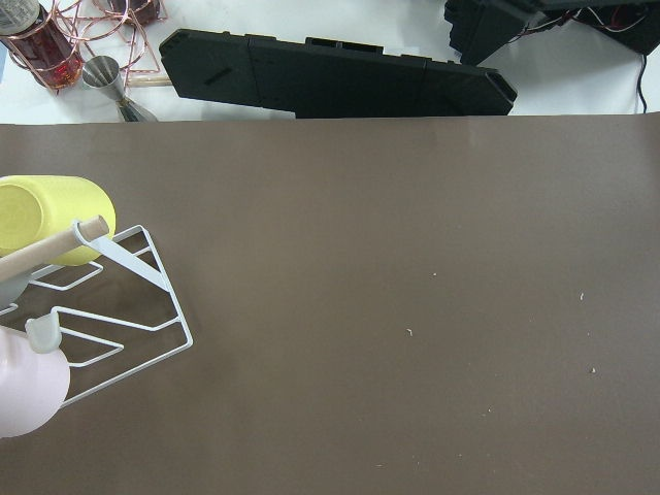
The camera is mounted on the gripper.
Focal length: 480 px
| farther of the point at x=285, y=190 and the point at x=296, y=117 | point at x=296, y=117 |
| lens-to-point at x=46, y=311 distance (m) | 0.463 |
| camera range to the point at x=98, y=162 (m) | 0.507 |
| camera range to the point at x=86, y=383 (m) | 0.446 |
| distance from camera to the point at x=566, y=288 (m) | 0.479 |
| direct distance the point at x=296, y=117–the point at x=566, y=288 (m) | 0.372 |
